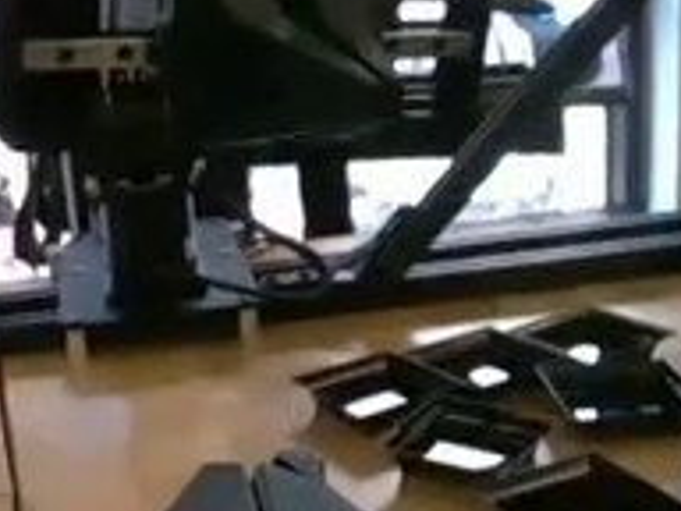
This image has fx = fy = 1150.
[request] Are the camera and point (235,37) separated by more than 50 centimeters? Write 1 for yes and 0 for no.
[reply] 0
[request] Are the camera and point (101,150) separated by more than 59 centimeters? Write 1 for yes and 0 for no.
[reply] 0
[request] Are the camera and point (317,406) separated by more than 44 centimeters? Write 1 for yes and 0 for no.
[reply] 1
